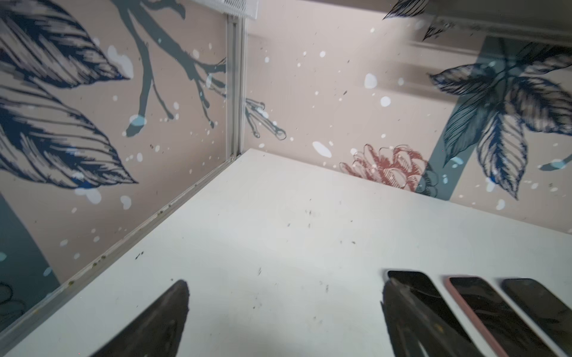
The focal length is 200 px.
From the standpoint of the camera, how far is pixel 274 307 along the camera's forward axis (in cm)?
25.2

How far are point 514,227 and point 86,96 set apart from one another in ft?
2.85

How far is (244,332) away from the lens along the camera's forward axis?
226mm

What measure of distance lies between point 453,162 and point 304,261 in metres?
0.48

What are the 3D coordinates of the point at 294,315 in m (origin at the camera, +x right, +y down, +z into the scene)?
(0.012, 0.163, 0.248)

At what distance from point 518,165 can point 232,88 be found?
74.2cm

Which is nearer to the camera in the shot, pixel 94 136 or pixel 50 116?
pixel 50 116

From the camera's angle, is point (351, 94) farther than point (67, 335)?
Yes

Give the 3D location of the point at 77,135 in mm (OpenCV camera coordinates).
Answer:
(-270, -47, 262)

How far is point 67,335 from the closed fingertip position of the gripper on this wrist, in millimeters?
263

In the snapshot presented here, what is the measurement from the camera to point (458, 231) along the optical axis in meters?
0.44

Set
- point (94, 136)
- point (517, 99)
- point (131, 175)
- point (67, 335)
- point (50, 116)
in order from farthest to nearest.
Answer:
point (517, 99) → point (131, 175) → point (94, 136) → point (50, 116) → point (67, 335)

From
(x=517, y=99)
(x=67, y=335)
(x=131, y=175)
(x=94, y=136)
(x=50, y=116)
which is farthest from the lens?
(x=517, y=99)

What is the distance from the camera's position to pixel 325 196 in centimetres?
47.6

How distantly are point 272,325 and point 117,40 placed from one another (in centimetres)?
40.7

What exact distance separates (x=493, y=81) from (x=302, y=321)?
0.59 metres

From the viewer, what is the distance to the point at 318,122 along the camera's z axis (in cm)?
56.9

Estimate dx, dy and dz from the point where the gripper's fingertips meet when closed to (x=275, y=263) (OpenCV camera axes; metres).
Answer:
(-0.014, 0.076, 0.212)

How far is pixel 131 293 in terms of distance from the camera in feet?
0.79

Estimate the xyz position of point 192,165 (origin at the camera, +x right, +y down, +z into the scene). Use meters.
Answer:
(-0.228, -0.020, 0.499)

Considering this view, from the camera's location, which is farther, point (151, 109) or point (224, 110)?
point (224, 110)

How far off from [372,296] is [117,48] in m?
0.49

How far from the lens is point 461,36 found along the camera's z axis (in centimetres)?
42.3

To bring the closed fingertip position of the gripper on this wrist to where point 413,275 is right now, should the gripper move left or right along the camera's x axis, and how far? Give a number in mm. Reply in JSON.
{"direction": "right", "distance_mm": 201}

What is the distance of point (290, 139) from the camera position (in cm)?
60.8

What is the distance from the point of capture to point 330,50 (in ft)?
1.62

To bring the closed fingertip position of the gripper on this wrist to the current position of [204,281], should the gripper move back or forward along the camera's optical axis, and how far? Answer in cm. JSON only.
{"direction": "forward", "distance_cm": 17.2}
